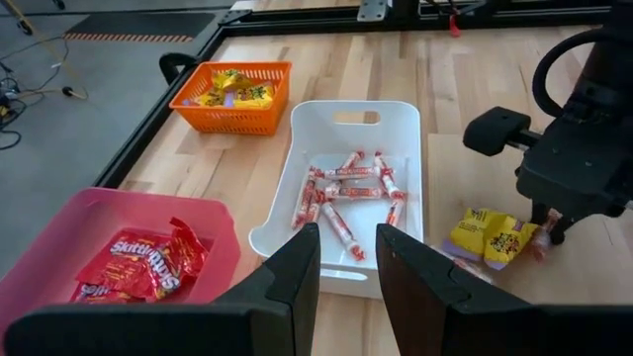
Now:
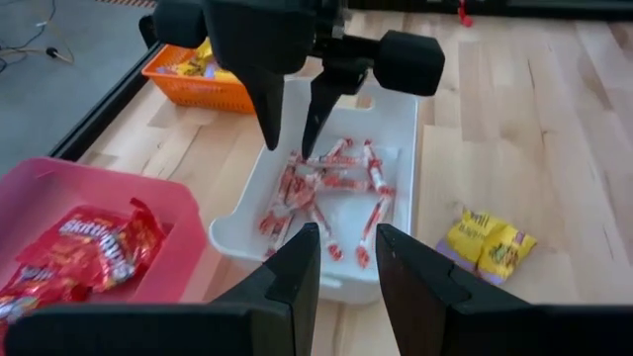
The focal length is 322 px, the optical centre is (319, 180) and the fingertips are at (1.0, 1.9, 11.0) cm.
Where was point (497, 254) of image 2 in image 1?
[498, 243]
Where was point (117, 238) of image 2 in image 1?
[162, 254]
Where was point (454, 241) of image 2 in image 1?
[457, 237]
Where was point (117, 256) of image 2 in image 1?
[163, 270]
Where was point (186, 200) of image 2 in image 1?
[222, 215]
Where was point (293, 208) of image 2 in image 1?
[316, 216]
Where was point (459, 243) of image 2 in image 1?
[462, 238]
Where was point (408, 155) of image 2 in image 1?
[416, 162]
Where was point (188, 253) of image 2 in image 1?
[228, 262]
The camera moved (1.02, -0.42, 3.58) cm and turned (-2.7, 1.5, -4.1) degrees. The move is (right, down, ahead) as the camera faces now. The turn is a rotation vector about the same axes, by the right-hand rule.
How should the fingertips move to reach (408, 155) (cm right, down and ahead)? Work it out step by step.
Match in image 1: (416, 162)
Lens distortion: small
With the camera's turn undone = (416, 162) rotated by (2.7, -1.5, 4.1) degrees = (409, 154)
Shift in x = 409 - 408 = 1 px, too small to triangulate
Depth by eye ≈ 26.9 cm
Right of the camera = (x - centre x) * depth / focal length = (408 - 319) * 26.9 / 322 = 7.4 cm
Down from the camera = (y - centre y) * depth / focal length = (155 - 180) * 26.9 / 322 = -2.1 cm
Offset = (right, down, depth) - fingertips = (7.4, -2.1, 26.9) - (1.0, 1.9, 11.0) = (6.4, -4.0, 15.9) cm
Would closing now pinch that exact spot? no
